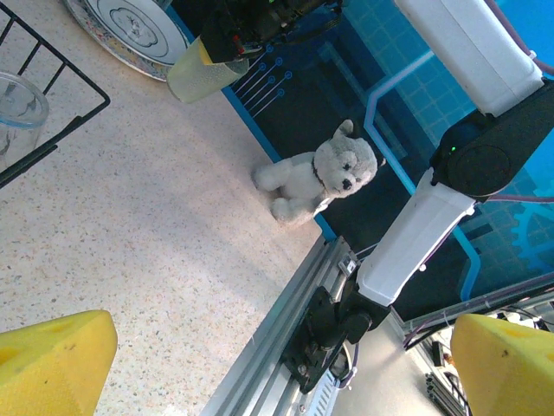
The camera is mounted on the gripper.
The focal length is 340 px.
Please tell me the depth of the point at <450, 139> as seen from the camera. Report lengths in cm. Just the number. 39.0
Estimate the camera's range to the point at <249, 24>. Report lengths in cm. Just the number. 38.5
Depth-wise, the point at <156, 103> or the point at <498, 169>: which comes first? point at <498, 169>
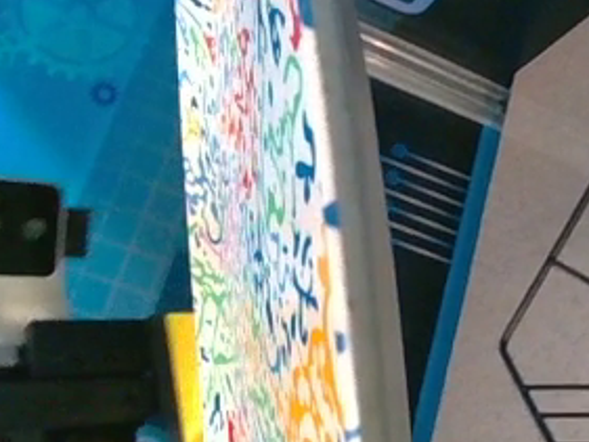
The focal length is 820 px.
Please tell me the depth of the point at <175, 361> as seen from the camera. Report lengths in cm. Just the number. 34.8
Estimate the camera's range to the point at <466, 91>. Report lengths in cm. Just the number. 99.2
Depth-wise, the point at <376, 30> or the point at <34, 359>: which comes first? point at <34, 359>
